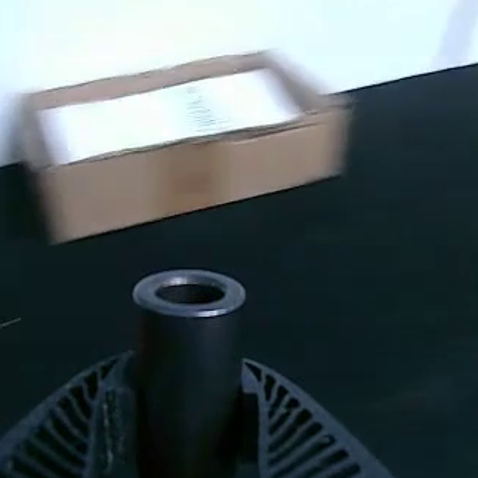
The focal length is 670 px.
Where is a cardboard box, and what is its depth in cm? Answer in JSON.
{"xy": [129, 187], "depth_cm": 38.6}
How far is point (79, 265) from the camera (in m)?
0.37
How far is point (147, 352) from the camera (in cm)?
11.7
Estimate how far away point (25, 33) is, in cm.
42.0
